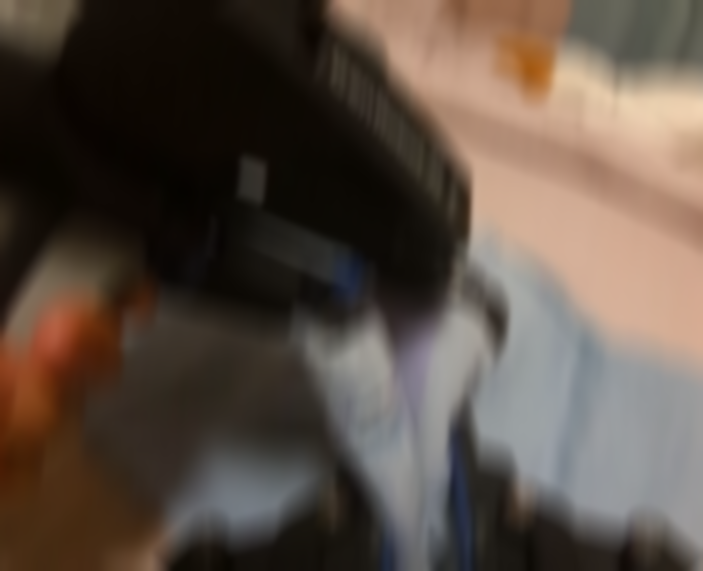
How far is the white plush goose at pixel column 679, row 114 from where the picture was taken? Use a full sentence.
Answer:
The distance from the camera to the white plush goose at pixel column 679, row 114 comes out to 18 in.
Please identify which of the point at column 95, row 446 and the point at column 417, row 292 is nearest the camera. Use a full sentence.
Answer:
Between the point at column 417, row 292 and the point at column 95, row 446, the nearer to the camera turns out to be the point at column 417, row 292.
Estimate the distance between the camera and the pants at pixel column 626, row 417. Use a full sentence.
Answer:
In this image, the depth of the pants at pixel column 626, row 417 is roughly 5 in.
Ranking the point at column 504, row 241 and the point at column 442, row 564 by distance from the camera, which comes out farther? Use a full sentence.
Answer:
Looking at the point at column 504, row 241 and the point at column 442, row 564, the one further back is the point at column 504, row 241.
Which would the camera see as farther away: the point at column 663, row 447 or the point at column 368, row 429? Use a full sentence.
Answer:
Between the point at column 663, row 447 and the point at column 368, row 429, the more distant from the lens is the point at column 663, row 447.
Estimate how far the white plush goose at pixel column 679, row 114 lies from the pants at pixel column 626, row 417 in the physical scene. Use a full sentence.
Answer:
The segment joining the pants at pixel column 626, row 417 and the white plush goose at pixel column 679, row 114 has a length of 25 in.
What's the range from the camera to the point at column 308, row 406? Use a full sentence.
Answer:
The scene depth at the point at column 308, row 406 is 5 in.
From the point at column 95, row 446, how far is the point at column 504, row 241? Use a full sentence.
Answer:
Between the point at column 95, row 446 and the point at column 504, row 241, the distance is 11 in.
